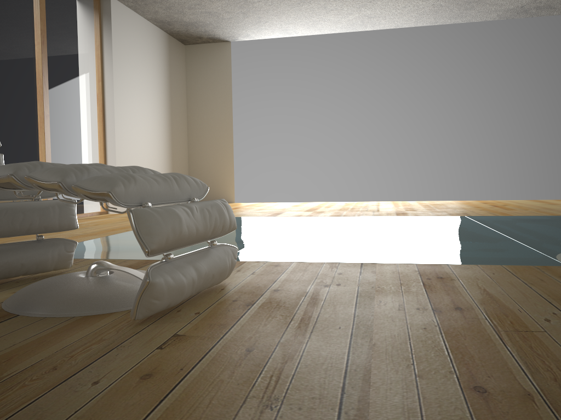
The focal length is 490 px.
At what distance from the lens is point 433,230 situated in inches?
127

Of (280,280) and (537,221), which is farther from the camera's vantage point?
(537,221)

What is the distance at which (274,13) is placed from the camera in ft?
20.1

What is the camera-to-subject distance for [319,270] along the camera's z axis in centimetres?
193

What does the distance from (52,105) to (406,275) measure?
13.4 ft

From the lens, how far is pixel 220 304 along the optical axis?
4.70ft

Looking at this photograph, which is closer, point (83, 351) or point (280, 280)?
point (83, 351)

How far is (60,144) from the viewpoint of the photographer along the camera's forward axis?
478cm

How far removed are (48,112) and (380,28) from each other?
14.8 feet

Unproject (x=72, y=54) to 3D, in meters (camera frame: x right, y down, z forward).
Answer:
(-2.14, -1.44, 4.98)

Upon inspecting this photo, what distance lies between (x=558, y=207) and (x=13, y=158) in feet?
17.4

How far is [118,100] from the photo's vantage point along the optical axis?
5558mm

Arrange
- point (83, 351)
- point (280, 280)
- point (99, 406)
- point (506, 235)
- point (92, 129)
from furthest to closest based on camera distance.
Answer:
point (92, 129) → point (506, 235) → point (280, 280) → point (83, 351) → point (99, 406)

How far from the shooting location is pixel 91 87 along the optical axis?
5312 mm

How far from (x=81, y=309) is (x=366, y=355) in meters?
0.82

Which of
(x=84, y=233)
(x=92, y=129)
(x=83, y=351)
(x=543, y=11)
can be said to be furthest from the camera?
(x=543, y=11)

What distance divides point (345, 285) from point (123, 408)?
3.22 feet

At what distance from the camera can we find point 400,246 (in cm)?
254

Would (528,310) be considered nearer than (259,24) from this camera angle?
Yes

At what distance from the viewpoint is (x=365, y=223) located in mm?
3760

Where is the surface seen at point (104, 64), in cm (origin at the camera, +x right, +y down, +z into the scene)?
(-199, -148, 548)

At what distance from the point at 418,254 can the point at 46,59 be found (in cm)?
397

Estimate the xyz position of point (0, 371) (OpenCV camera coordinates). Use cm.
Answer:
(-55, 35, 96)
